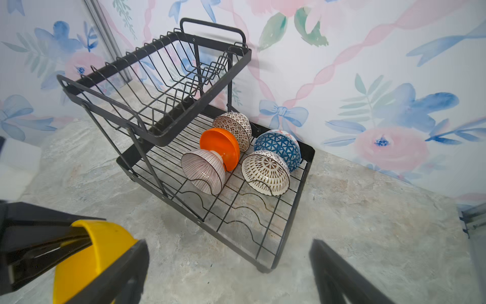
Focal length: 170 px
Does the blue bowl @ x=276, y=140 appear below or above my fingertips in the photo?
The blue bowl @ x=276, y=140 appears above the fingertips in the photo.

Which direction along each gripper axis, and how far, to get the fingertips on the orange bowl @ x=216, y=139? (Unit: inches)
In the gripper's own frame, the offset from the fingertips to the orange bowl @ x=216, y=139 is 1.2 inches left, 3.2 inches down and 13.4 inches forward.

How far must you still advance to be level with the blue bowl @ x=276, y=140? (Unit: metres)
Depth-wise, along the approach, the blue bowl @ x=276, y=140 lies in front of the fingers by 0.292 metres.

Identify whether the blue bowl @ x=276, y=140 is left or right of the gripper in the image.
To reach the blue bowl @ x=276, y=140, the hand has to go right.

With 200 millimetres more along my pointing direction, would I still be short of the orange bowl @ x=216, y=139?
yes

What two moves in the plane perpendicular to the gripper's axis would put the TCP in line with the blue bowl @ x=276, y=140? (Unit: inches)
In the tool frame, pointing the fingers straight at the blue bowl @ x=276, y=140 calls for a shift of 4.2 inches right and 2.5 inches down.

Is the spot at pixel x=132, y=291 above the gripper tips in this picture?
No.

